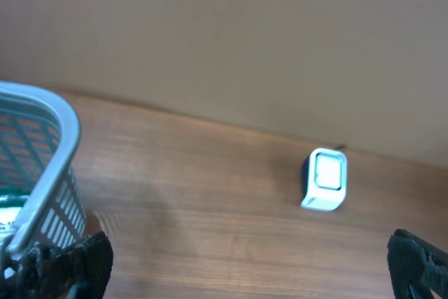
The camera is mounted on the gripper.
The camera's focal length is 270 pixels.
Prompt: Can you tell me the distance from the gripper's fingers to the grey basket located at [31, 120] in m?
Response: 0.355 metres

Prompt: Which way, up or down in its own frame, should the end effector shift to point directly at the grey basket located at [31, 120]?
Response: down

